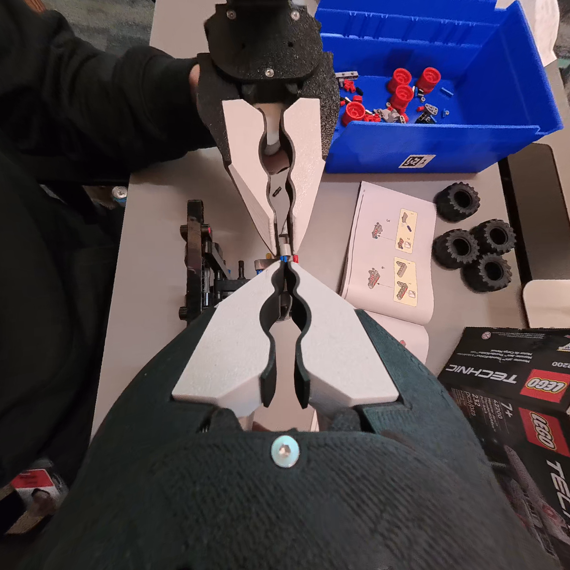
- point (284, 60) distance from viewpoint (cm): 15.2
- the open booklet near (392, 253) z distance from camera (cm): 34.8
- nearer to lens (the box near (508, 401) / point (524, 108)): box near (508, 401)
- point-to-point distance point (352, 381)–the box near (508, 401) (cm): 26.8
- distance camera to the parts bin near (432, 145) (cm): 31.3
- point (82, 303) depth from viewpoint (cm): 29.5
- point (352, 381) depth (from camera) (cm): 6.8
